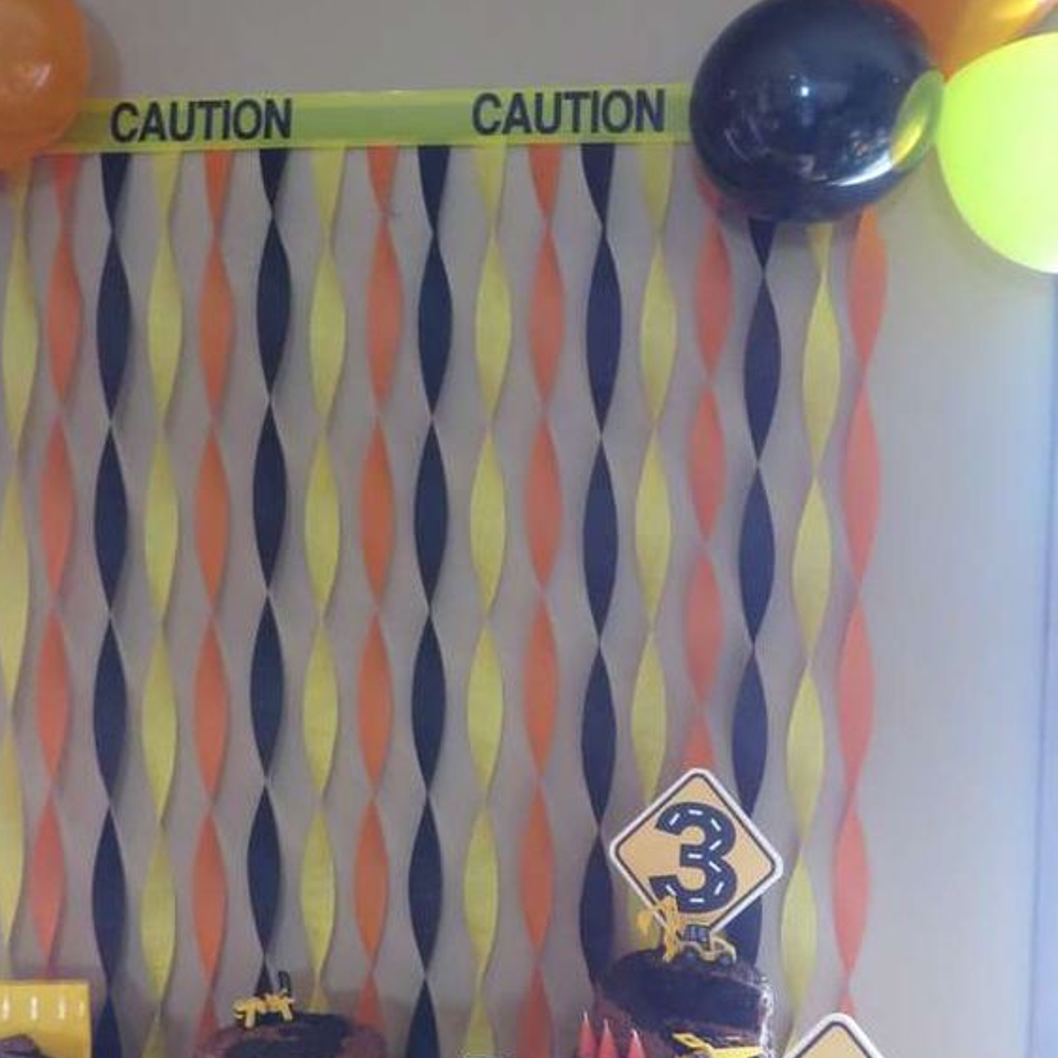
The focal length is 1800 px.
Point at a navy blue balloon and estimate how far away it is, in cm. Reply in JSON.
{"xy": [814, 104], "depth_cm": 191.0}
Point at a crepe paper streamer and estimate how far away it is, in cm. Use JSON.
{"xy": [113, 669], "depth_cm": 224.5}
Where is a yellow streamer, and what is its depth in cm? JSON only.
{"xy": [159, 657], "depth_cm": 223.1}
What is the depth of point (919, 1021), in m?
2.157
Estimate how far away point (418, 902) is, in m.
2.209
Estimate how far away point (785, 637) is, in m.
2.168
